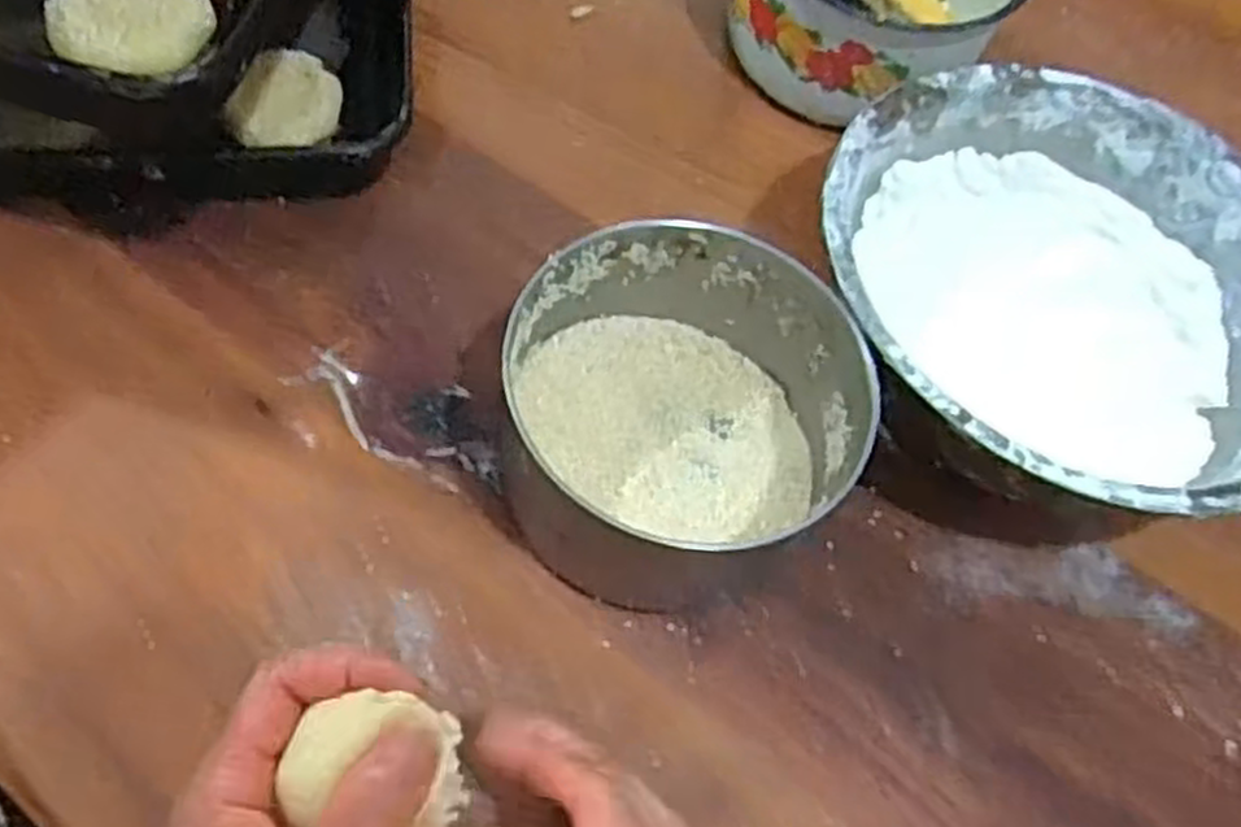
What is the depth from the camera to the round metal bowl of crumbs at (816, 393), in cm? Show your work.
Edge pixels: (690, 218), (690, 609)
Actual span across the line of sight: about 15.7 cm
Span in pixels = 609 - 218 = 391 px
Focal length: about 1030 px
Depth = focal length * actual span / span in pixels = 1030 * 15.7 / 391 = 41.4 cm
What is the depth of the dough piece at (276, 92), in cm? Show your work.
Edge pixels: (223, 109), (342, 109)
Actual span across the line of sight: about 6.1 cm
Span in pixels = 342 - 223 = 119 px
Depth = focal length * actual span / span in pixels = 1030 * 6.1 / 119 = 52.8 cm
